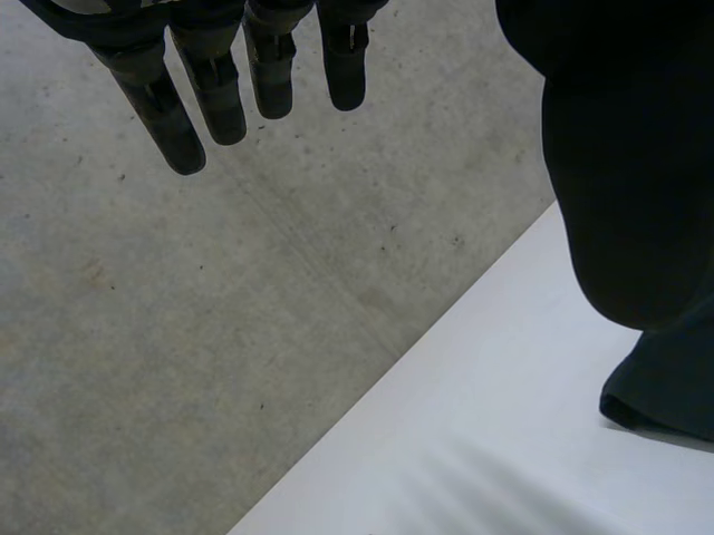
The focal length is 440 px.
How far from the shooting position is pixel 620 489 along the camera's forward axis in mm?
260

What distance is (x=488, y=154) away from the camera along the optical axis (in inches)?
31.26

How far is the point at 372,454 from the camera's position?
51.5cm

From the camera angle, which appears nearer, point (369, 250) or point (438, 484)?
point (438, 484)

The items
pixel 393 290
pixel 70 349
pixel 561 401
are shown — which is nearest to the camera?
pixel 561 401

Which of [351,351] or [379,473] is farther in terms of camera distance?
[351,351]

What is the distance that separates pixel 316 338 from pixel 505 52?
63.5cm

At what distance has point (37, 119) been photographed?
0.609 metres

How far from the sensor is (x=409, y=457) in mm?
448

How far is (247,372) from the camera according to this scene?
26.03 inches

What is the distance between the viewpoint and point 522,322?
1.678ft

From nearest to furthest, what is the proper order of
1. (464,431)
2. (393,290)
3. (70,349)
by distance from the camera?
(464,431)
(70,349)
(393,290)

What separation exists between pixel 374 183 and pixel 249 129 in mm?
217

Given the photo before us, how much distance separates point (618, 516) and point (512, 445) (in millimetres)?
109

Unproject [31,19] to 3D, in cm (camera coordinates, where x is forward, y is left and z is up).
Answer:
(61.5, 46.1, 35.6)

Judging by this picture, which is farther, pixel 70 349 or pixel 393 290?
pixel 393 290

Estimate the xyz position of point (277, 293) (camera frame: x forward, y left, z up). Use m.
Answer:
(0.681, 0.125, -0.035)

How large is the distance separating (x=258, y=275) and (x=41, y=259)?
0.295 metres

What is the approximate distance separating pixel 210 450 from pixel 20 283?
1.150 feet

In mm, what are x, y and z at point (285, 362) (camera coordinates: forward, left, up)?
(677, 113, -142)

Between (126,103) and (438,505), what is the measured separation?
2.181 feet

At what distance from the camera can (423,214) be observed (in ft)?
2.470

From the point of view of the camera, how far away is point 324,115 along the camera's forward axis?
0.719 m
